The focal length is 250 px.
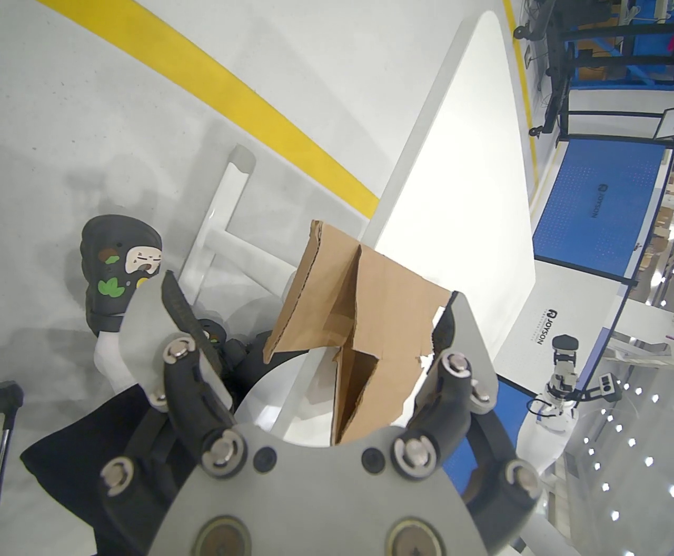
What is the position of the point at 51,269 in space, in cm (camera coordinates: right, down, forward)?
(-58.4, -2.9, 50.4)

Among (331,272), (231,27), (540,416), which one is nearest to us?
(331,272)

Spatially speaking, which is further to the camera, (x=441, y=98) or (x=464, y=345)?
(x=441, y=98)

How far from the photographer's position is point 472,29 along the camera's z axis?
0.556 ft

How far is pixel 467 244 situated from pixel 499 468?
27.1cm

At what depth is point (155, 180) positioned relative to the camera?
1.895 ft

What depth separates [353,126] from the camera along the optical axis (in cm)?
88.7

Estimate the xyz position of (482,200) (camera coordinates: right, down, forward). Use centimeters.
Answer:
(18.0, -9.2, 27.6)

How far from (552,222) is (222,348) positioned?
377.9 cm

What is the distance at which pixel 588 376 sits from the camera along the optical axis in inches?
90.55

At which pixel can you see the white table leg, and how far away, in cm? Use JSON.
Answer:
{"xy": [221, 209], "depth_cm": 66.7}

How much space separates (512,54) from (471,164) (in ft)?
6.94

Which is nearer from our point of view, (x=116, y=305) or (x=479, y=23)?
(x=479, y=23)

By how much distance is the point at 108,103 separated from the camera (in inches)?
18.67

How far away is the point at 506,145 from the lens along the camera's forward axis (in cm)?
27.0

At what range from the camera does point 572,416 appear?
649mm

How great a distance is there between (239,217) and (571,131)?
4.19 m

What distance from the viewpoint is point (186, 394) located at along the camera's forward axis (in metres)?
0.07

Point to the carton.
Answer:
[368, 320]
